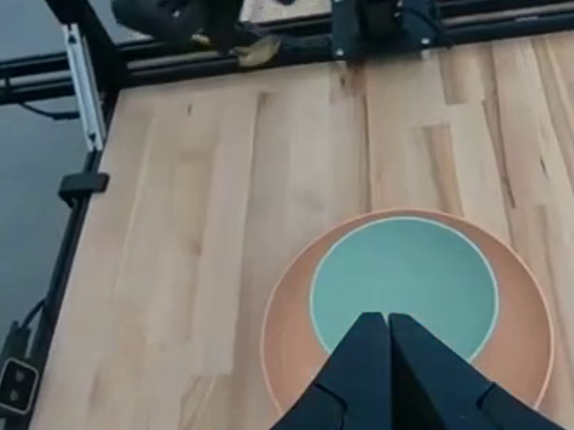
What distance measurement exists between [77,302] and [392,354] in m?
0.582

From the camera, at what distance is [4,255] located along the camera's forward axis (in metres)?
1.889

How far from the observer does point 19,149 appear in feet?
7.111

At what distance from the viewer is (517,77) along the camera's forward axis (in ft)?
2.140

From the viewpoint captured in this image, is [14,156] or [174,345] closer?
[174,345]

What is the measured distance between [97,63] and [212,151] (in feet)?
0.690

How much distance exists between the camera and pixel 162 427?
51.0 centimetres

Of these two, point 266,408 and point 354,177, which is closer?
point 266,408

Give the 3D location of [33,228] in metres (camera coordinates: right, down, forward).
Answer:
(-0.831, 0.046, 1.927)

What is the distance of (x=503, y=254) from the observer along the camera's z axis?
498 millimetres

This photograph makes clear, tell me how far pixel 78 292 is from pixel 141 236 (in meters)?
0.087

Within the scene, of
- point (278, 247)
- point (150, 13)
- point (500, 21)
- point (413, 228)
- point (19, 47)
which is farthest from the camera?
point (19, 47)

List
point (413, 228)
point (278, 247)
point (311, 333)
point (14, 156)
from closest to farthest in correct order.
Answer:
point (413, 228)
point (311, 333)
point (278, 247)
point (14, 156)

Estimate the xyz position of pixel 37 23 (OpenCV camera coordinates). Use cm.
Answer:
(-113.4, -87.4, 270.6)

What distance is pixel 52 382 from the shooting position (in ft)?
1.847

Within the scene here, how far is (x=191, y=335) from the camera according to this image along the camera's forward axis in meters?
0.557

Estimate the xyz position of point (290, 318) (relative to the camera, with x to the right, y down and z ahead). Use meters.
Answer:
(0.005, 0.100, 0.539)

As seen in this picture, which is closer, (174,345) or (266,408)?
(266,408)

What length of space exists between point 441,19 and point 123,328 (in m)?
0.538

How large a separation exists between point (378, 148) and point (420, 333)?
1.841 ft

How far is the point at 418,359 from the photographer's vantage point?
8.1 cm

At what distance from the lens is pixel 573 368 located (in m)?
0.452

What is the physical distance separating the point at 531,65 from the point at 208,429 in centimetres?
54.7
